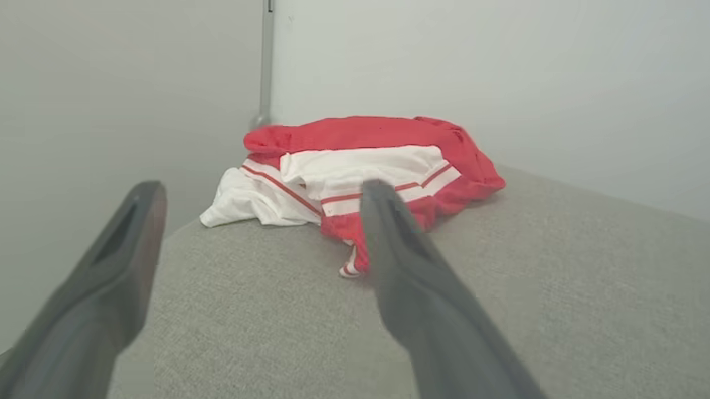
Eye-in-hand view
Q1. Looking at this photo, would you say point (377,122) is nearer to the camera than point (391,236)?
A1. No.

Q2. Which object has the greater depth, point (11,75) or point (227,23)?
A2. Point (227,23).

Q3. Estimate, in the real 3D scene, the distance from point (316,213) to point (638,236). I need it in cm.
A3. 27.0 centimetres.

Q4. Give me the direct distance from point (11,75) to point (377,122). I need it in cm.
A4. 36.9 centimetres.

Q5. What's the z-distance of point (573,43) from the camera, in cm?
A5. 67.7 centimetres.

